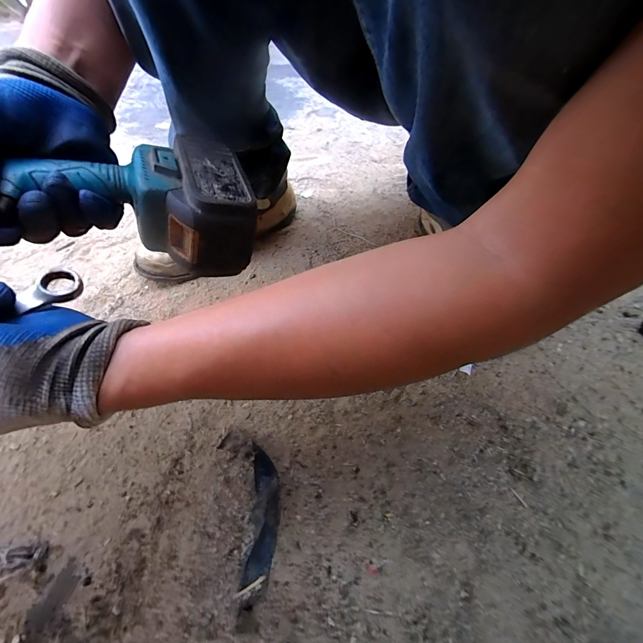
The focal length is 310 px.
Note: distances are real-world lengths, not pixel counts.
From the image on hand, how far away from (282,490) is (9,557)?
195 millimetres

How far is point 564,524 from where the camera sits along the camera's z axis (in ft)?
0.693

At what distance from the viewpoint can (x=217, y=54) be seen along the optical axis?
0.227 m

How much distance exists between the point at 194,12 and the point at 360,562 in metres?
0.371

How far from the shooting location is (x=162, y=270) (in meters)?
0.416

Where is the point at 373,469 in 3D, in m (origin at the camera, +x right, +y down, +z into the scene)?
(0.042, 0.118, 0.246)

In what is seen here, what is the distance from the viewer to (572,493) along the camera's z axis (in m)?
0.223

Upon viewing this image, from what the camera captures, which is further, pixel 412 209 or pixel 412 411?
pixel 412 209

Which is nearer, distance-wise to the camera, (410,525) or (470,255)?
(470,255)

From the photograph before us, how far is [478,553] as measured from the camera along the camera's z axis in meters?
0.205

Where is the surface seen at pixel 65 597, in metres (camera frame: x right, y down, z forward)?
(-0.169, 0.183, 0.203)

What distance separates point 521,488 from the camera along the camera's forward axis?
0.228 meters

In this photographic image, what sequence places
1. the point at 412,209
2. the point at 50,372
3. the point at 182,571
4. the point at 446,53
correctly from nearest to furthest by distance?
the point at 446,53
the point at 50,372
the point at 182,571
the point at 412,209

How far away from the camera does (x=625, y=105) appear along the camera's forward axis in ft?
0.321

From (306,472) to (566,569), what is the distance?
0.179 m

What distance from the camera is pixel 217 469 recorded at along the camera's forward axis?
255mm

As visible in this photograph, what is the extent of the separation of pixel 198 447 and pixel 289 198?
40.2cm

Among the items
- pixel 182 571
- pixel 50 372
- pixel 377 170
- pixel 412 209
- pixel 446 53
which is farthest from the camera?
pixel 377 170

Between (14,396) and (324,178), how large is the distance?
2.041 feet

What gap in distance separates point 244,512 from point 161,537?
0.060 meters

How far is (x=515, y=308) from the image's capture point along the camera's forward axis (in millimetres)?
137

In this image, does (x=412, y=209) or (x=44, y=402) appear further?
(x=412, y=209)

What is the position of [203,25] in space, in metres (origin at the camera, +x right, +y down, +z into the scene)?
(-0.078, -0.194, 0.202)
